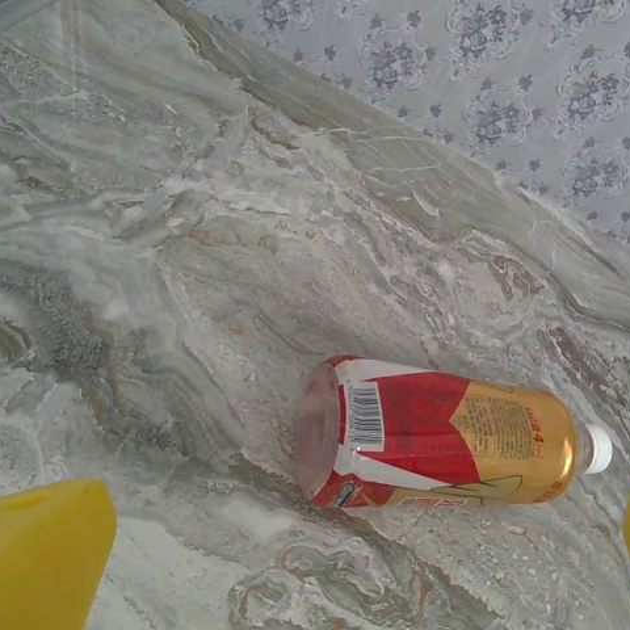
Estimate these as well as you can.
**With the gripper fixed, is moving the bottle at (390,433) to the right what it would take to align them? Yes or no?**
no

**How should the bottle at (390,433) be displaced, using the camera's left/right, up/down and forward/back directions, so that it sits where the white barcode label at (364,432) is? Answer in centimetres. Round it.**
left: 1 centimeter, up: 0 centimeters and back: 0 centimeters

